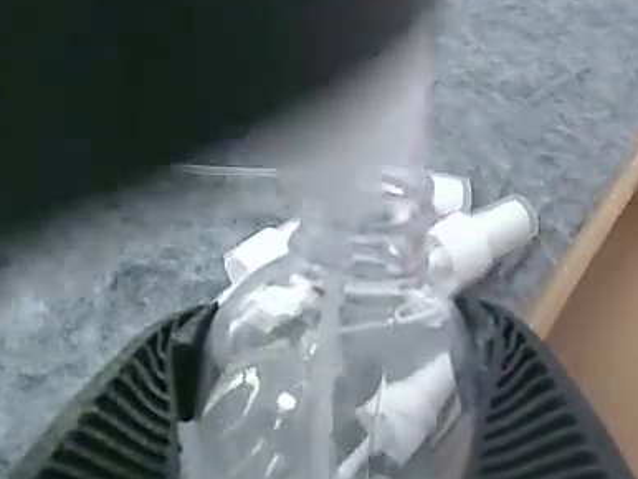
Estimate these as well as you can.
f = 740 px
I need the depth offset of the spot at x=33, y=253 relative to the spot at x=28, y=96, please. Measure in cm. 16.2cm.
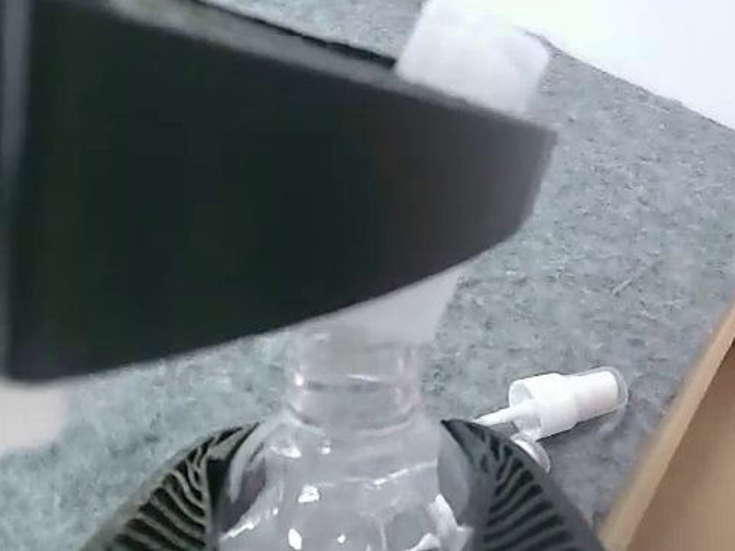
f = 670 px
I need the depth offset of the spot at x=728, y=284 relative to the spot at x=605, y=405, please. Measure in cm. 5.3cm.
